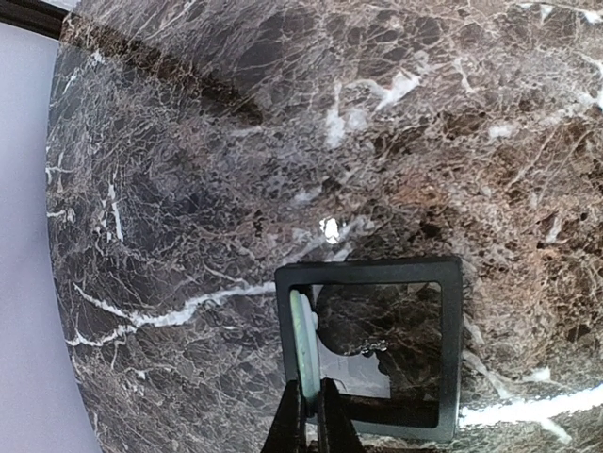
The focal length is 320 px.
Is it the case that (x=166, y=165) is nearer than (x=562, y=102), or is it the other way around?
(x=562, y=102)

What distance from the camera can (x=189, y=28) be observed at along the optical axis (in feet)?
0.515

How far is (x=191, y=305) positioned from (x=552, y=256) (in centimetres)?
16.3

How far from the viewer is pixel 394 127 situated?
0.113 meters

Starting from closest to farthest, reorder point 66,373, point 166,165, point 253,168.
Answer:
point 253,168 → point 166,165 → point 66,373

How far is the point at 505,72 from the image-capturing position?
9.3 cm

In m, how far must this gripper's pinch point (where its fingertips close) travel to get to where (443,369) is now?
0.048

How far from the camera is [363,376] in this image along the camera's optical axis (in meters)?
0.120

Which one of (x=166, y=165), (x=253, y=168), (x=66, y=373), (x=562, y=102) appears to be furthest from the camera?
(x=66, y=373)

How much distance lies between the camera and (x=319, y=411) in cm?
7.5

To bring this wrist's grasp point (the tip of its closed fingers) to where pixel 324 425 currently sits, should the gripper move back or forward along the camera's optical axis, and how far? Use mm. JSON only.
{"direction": "back", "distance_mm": 24}

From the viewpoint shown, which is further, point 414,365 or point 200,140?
point 200,140

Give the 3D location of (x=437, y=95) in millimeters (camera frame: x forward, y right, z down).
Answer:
(105, 52, -48)

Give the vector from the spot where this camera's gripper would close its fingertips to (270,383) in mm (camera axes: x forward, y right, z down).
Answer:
(47, -15, 20)

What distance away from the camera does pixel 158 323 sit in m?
0.171

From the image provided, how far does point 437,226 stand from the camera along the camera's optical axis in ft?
0.354

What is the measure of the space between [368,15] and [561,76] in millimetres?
82

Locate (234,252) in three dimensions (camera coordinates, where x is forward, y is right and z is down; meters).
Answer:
(0.145, -0.028, 0.012)

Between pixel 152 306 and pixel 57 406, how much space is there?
203mm

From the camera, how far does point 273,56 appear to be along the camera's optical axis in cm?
13.4

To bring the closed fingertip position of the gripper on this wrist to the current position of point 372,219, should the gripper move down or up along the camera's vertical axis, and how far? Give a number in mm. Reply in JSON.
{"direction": "up", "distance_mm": 56}

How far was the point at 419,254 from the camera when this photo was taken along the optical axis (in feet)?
0.364

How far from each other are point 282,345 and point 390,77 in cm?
11.5

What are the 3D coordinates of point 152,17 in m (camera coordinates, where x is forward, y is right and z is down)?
(0.173, -0.098, -0.141)

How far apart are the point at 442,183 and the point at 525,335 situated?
6.5cm

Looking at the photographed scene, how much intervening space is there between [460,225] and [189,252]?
0.124m
